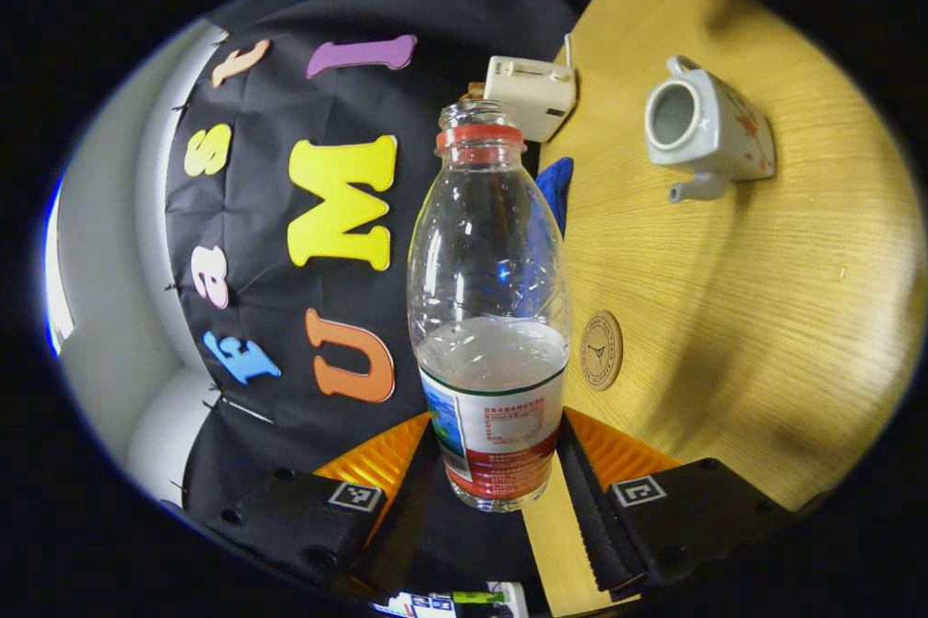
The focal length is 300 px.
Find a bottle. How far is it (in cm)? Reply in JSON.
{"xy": [490, 321], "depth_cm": 8.9}
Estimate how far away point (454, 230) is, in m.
0.088
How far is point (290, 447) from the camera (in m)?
0.710
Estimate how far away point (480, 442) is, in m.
0.097
